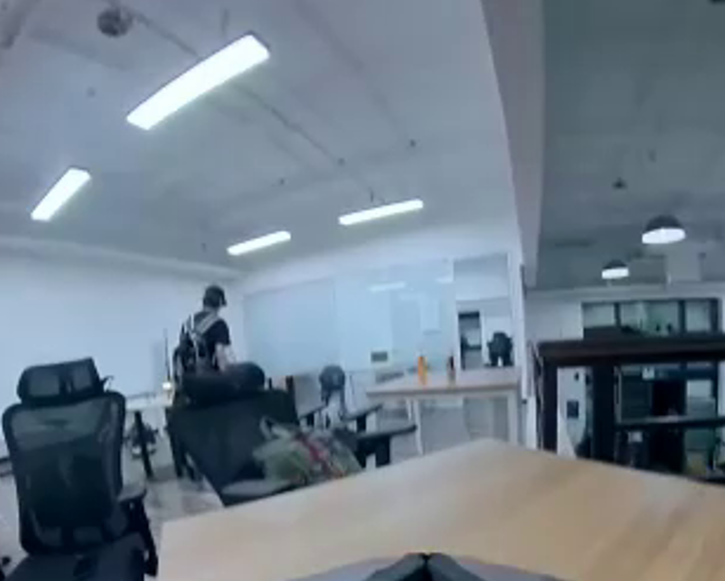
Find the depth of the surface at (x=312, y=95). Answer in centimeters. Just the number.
367.8
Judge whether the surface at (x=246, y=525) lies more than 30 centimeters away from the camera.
yes
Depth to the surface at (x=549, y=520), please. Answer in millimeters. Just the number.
398
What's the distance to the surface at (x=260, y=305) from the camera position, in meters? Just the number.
6.402
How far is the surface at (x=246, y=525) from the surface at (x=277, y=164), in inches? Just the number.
192.4
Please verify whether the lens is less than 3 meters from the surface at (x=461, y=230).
no
